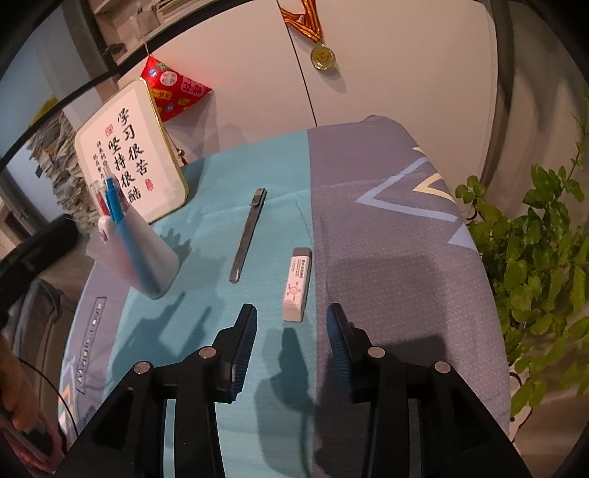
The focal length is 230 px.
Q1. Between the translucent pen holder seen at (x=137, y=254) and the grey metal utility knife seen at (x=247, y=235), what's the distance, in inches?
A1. 4.7

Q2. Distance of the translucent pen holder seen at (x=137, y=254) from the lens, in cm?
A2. 18.7

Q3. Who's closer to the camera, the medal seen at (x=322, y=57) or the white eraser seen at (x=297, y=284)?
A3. white eraser

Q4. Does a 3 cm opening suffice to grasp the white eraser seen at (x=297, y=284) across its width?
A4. Yes.

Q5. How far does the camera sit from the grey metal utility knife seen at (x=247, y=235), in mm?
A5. 239

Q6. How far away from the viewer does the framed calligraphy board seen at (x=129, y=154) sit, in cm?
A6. 26.8

